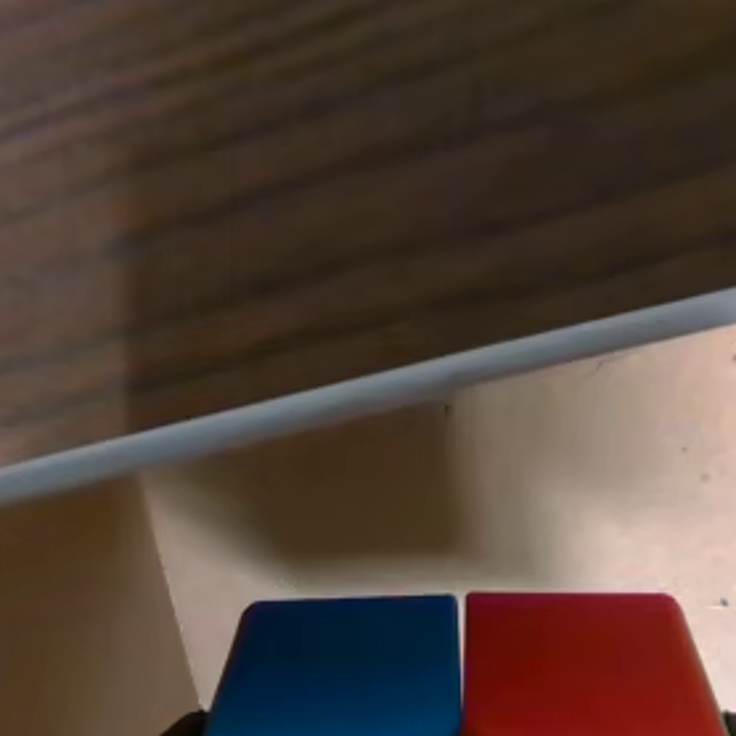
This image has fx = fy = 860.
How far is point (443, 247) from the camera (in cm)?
16.5
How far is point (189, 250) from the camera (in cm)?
16.3
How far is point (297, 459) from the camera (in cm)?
16.6
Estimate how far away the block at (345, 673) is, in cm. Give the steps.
Actual size ≈ 2.3 cm
Endpoints: (223, 673), (459, 673)
Apparent size = 459 - 223 = 236 px
Distance = focal length · actual size / apparent size = 860 · 2.3 / 236 = 8.4 cm
